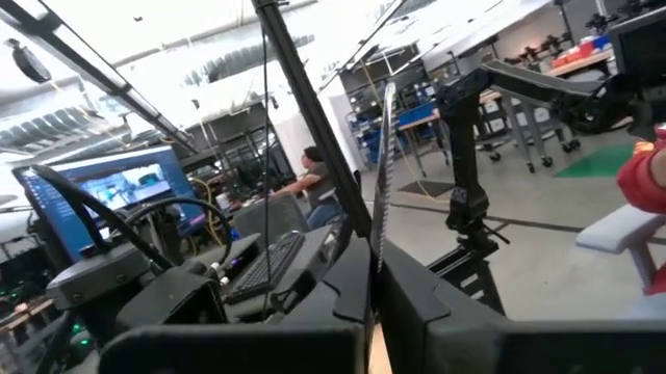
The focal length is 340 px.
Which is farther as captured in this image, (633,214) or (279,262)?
(279,262)

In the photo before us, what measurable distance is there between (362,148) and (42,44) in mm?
4233

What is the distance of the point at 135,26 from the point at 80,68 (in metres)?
1.481

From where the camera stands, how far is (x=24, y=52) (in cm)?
287.9

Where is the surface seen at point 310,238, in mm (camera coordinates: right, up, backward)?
(-103, -197, -1374)

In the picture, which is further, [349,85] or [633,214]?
[349,85]

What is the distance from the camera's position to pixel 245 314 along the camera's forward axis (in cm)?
92.6

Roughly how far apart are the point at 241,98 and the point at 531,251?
4.048 metres

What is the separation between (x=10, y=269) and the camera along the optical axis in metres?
4.158

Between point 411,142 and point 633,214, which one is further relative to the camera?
point 411,142

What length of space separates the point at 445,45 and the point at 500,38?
775 millimetres

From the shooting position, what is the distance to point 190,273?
0.723ft

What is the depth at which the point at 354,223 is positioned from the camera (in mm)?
685

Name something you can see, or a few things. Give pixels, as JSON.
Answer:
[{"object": "thin serrated blade", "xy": [383, 178]}]

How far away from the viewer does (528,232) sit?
2958 millimetres

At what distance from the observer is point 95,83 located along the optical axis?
2465mm

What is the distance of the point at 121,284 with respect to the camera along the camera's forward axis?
0.239m

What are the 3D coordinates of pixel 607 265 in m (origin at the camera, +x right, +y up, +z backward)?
(1.701, -0.473, -2.091)
